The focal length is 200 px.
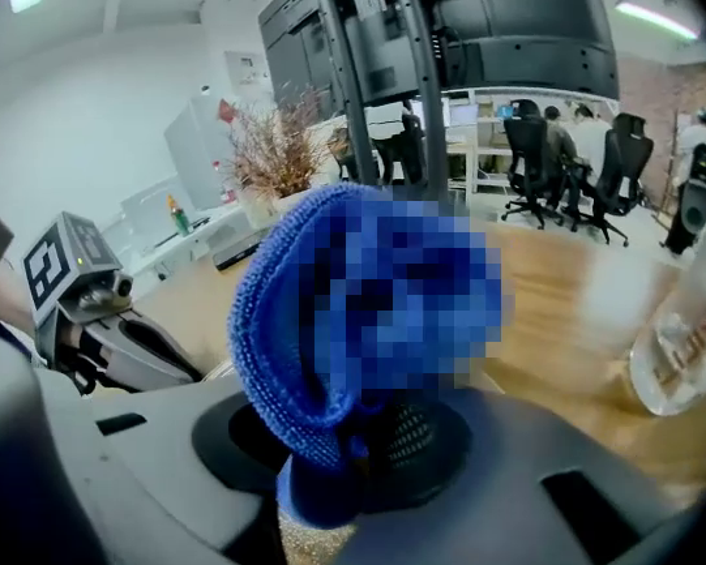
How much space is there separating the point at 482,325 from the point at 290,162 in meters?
0.36

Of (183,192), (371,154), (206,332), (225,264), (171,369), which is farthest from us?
(183,192)

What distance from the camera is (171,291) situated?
12.70 inches

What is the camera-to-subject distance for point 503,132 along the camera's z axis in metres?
1.76

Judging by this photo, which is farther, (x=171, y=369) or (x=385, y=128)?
(x=385, y=128)

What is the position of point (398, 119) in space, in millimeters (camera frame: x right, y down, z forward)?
(359, -1204, 1180)

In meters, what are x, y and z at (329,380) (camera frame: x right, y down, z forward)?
(-0.008, 0.035, 0.066)

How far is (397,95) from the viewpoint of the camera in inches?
15.60

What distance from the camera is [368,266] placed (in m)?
0.06

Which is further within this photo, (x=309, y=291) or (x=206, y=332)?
(x=206, y=332)

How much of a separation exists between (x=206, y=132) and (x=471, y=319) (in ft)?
5.30

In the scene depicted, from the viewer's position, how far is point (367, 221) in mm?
62

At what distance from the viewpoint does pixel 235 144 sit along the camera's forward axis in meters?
0.26

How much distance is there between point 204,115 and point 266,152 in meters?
1.30

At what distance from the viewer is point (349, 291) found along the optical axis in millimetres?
65

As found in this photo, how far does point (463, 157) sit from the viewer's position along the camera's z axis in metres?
1.80

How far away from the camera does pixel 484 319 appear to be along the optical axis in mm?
68

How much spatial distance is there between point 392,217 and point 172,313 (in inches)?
14.83

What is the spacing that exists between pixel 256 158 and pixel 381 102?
427 millimetres

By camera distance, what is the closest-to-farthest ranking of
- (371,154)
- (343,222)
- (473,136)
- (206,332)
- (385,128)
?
(343,222), (206,332), (371,154), (385,128), (473,136)

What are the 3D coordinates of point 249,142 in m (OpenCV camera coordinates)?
(-0.176, -0.240, 0.266)

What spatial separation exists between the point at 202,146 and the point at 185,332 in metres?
1.36

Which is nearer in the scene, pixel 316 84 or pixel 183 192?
pixel 316 84
